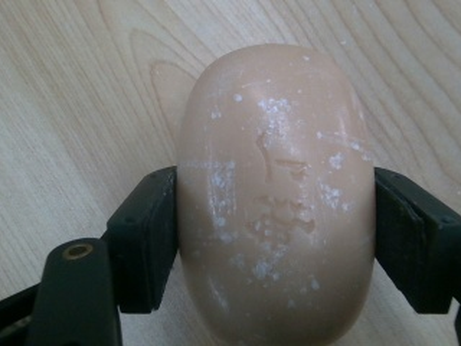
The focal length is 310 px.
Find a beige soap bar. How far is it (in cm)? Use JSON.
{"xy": [275, 185], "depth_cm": 7.0}
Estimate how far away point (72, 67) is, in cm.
11.9
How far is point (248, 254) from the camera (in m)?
0.069
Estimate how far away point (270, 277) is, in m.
0.069
